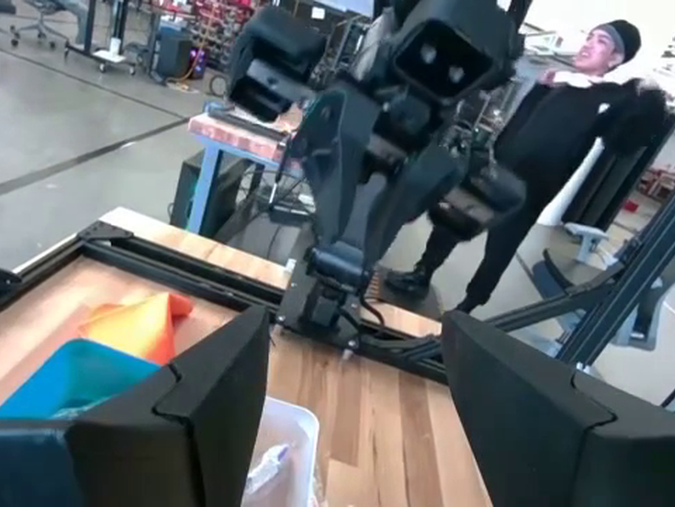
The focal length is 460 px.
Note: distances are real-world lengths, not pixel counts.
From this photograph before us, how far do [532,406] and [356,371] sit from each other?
0.590 m

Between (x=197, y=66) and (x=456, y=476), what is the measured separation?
5859 millimetres

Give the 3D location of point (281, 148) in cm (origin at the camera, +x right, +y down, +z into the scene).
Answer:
(-20.4, -37.9, 164.6)

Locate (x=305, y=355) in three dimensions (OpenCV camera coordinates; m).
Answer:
(-0.045, 0.142, 0.631)

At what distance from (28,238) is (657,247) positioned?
2346 mm

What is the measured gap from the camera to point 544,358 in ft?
0.261

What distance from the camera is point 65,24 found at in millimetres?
5202

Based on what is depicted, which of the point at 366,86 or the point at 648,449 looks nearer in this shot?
the point at 648,449

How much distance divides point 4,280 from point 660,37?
5.366 metres

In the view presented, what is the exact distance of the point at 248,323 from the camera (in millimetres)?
95

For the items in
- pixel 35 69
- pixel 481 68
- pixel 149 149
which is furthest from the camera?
pixel 35 69

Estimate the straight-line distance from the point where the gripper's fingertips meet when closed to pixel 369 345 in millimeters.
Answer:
578

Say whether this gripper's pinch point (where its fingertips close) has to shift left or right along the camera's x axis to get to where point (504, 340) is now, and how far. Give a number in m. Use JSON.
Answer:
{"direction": "right", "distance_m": 0.027}

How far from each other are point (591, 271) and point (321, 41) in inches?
109.72

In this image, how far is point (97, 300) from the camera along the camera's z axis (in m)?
0.576

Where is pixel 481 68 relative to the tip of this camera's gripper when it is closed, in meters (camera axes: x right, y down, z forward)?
(0.069, -0.115, 0.128)

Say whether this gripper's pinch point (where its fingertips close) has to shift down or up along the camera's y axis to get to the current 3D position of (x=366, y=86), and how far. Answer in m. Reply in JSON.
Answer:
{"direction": "up", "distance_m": 0.112}

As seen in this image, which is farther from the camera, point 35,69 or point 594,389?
point 35,69

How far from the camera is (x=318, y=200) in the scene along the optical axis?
9.45 inches

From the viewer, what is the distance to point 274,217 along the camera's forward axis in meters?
2.771

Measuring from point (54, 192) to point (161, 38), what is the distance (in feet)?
11.416

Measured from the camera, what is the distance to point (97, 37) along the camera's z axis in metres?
5.235

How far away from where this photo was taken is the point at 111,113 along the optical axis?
4.099m

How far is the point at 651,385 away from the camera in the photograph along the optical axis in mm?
2672

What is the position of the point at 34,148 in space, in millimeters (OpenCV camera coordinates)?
(-1993, -688, 2880)

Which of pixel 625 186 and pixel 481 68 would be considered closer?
pixel 481 68

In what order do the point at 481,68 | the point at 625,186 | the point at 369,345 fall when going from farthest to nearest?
the point at 625,186
the point at 369,345
the point at 481,68
